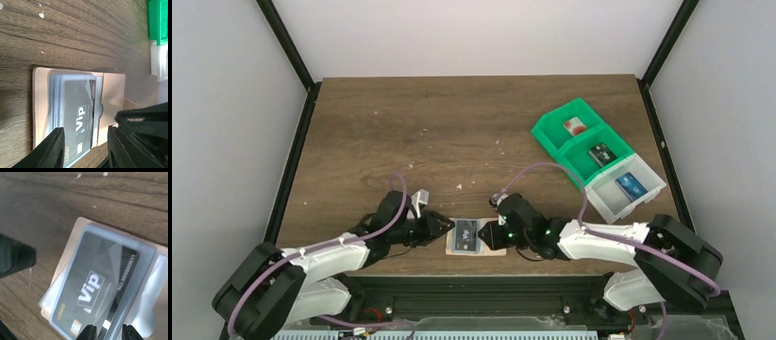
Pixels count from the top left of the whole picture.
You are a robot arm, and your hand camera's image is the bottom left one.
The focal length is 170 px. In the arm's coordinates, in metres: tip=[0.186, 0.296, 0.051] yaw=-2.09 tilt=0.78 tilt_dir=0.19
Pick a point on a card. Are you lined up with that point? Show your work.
Card: at (90, 290)
Going straight down, the gripper lands at: (134, 326)
Gap right in the picture ~ -0.034 m
Gap up in the picture ~ 0.025 m
Picture right, in the arm's axes = (cos(yaw), sin(yaw)) = (cos(-2.09), sin(-2.09)) = (-0.496, -0.868)
Picture up, in the arm's axes = (-sin(yaw), cos(yaw)) = (0.868, -0.496)
Move = gap right * picture right + gap up * picture up = -0.034 * (-0.496, -0.868) + 0.025 * (0.868, -0.496) = (0.039, 0.017) m
New position = tip + move = (0.186, 0.296) + (0.039, 0.017) = (0.225, 0.313) m
Length of the move = sqrt(0.039**2 + 0.017**2) = 0.043 m
Lined up (within 0.02 m)? 0.043 >= 0.02, so no
